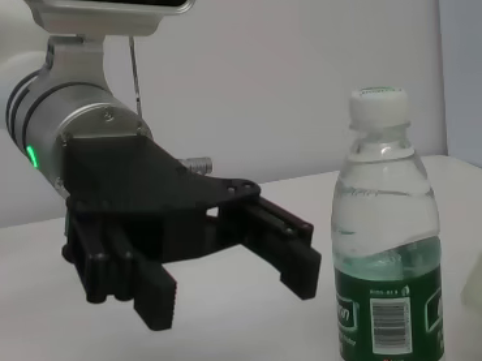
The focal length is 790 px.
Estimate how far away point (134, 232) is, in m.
0.35
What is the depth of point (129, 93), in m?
0.86
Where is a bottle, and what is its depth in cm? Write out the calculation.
Position in the image: (390, 267)
Edge pixels: (333, 251), (440, 246)
Size in the image = sqrt((440 - 333)^2 + (251 - 246)^2) = 107 px
Actual size ≈ 5.8 cm
Depth = focal length * actual size / size in the image = 790 * 5.8 / 107 = 42.8 cm
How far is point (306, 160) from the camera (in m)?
0.93
